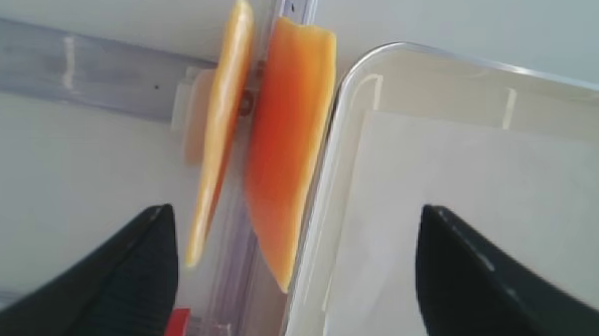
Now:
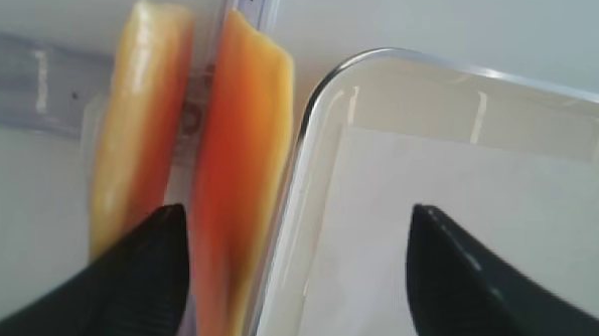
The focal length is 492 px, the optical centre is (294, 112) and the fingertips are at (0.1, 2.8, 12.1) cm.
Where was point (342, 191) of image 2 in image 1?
[366, 165]
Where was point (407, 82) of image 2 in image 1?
[418, 72]
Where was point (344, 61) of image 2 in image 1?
[365, 54]
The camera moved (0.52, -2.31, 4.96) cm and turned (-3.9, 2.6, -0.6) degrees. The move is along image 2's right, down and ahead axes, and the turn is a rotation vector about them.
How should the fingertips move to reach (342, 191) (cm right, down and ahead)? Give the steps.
Same point in image 1: (366, 165)
Lens distortion: small
With the camera's turn undone = (366, 165) rotated by (3.9, -2.6, 0.6) degrees = (343, 132)
Shift in y = 132 - 191 = -59 px
Pixels from centre = 132 - 112 = 20 px
Depth = (focal length × move down - pixels from centre × move ahead) / shift = (492 × (-2.31) - 20 × 4.96) / (-59) = (-1136.52 - 99.2) / (-59) = -1235.72 / (-59) = 20.9 cm
Right of the camera = (x - centre x) × depth / focal length = (342 - 294) × 20.9 / 492 = 2.0 cm
Down from the camera = (y - centre y) × depth / focal length = (191 - 112) × 20.9 / 492 = 3.4 cm
From the fingertips = (right, down, depth) - fingertips = (2.0, 3.4, 20.9) - (0.1, 2.8, 12.1) = (1.9, 0.6, 8.8) cm
Would the fingertips close on that exact spot? no
